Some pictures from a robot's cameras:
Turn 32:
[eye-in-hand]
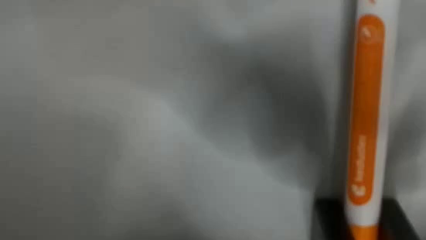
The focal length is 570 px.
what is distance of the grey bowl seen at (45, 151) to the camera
about 135 mm
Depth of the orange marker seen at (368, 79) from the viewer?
about 143 mm
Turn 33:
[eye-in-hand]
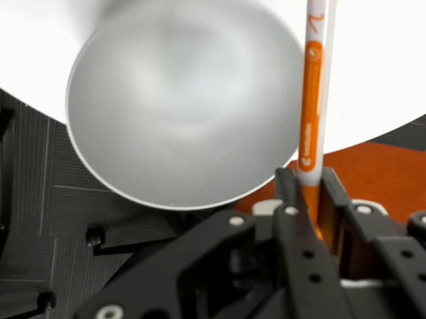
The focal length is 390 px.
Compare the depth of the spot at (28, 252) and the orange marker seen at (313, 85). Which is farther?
the spot at (28, 252)
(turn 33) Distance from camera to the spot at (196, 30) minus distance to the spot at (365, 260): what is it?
about 185 mm
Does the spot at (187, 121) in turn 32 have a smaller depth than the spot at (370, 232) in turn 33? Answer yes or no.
no
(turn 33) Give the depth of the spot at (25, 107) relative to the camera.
about 1200 mm
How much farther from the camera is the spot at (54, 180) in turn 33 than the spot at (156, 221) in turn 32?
1224 mm
